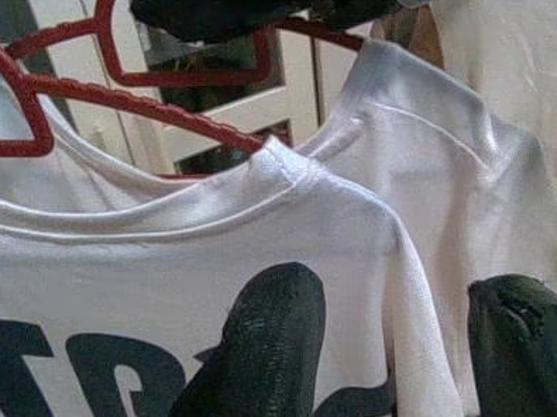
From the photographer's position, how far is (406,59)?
256mm

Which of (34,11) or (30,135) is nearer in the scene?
(30,135)

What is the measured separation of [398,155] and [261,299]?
0.20m

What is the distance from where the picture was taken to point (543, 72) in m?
0.51

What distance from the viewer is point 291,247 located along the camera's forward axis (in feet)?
0.82

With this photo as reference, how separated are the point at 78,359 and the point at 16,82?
154 mm

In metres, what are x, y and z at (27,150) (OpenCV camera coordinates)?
(-0.100, -0.023, 0.245)

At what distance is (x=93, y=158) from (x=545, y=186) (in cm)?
22.6

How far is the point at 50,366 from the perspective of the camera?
1.039 ft

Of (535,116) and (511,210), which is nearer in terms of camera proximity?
(511,210)

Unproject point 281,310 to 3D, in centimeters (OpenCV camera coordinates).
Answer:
(0.1, 1.5, 8.1)

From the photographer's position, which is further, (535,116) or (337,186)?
(535,116)

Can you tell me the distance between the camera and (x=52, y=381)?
1.057ft

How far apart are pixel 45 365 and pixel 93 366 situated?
0.03m

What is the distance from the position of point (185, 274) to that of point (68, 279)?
0.06 meters

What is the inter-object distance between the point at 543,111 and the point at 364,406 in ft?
1.22

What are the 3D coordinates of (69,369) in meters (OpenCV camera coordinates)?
(-0.111, 0.087, 0.316)

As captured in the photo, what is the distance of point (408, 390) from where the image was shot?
0.28 metres

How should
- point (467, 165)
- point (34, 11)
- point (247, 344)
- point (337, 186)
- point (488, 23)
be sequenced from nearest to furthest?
point (247, 344)
point (337, 186)
point (467, 165)
point (488, 23)
point (34, 11)

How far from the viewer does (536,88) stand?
0.52 m

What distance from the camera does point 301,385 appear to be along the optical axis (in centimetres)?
7.4

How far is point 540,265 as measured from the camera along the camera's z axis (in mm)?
307

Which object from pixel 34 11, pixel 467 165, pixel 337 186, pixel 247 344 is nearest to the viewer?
pixel 247 344
